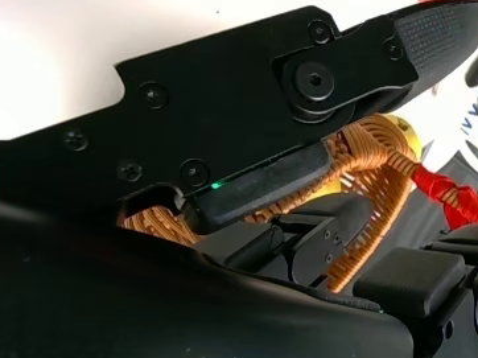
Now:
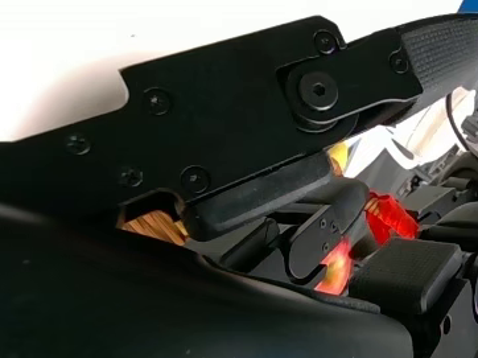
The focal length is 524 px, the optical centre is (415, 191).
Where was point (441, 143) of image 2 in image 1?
out of view
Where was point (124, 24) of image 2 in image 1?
out of view
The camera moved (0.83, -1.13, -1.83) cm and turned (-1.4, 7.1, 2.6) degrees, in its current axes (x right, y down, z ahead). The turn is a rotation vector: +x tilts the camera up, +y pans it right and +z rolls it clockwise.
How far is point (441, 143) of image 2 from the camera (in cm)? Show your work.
Match in image 1: out of view, so can't triangulate
Estimated depth ~ 53.7 cm
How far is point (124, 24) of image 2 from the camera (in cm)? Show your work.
Match in image 1: out of view, so can't triangulate
Estimated depth ~ 23.2 cm
